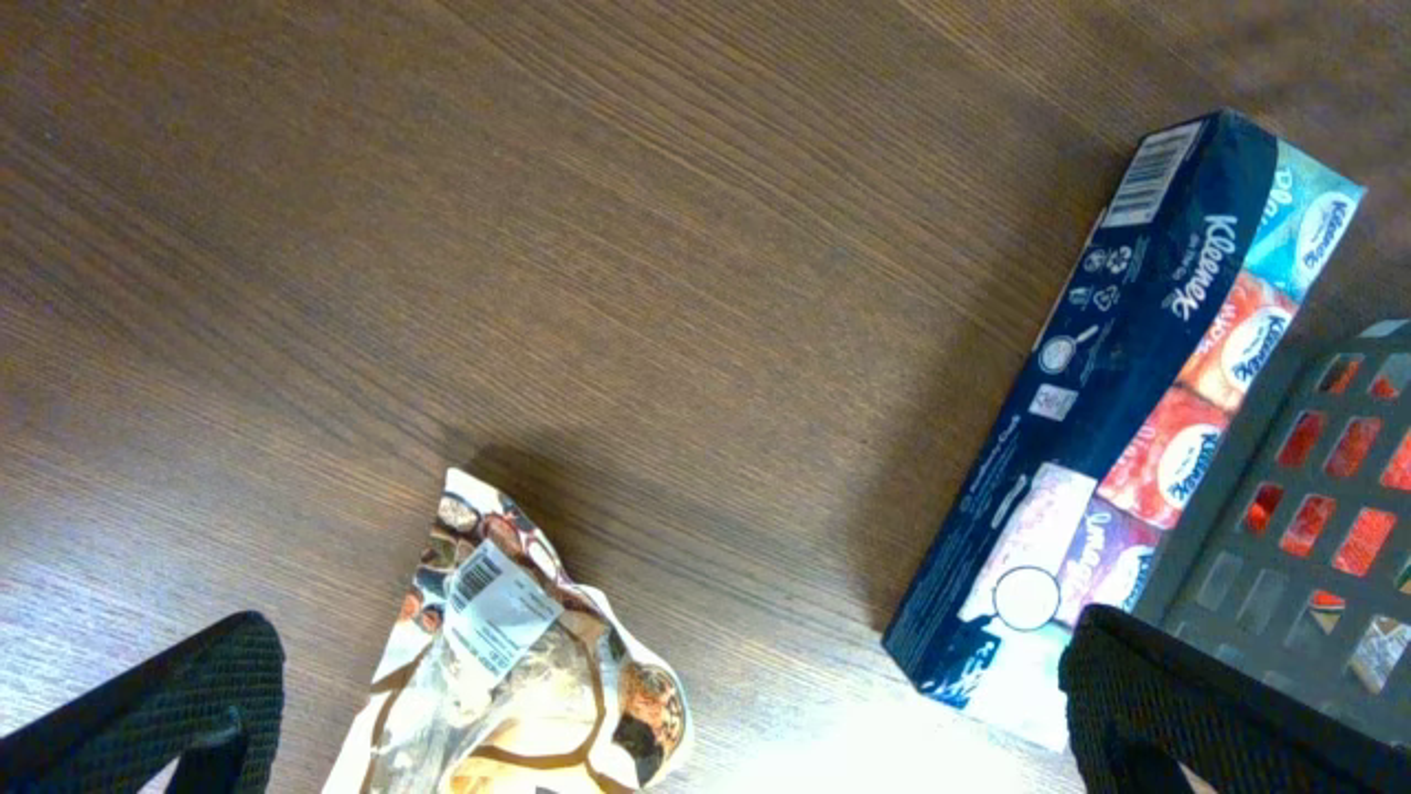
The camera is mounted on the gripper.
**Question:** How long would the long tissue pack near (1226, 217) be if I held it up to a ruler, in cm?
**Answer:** ~26.2 cm

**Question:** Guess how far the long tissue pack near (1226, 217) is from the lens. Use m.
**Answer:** ~0.279 m

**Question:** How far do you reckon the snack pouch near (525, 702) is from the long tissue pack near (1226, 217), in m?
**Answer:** ~0.331 m

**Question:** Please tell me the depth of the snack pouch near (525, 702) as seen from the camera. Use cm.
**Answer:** ~26.9 cm

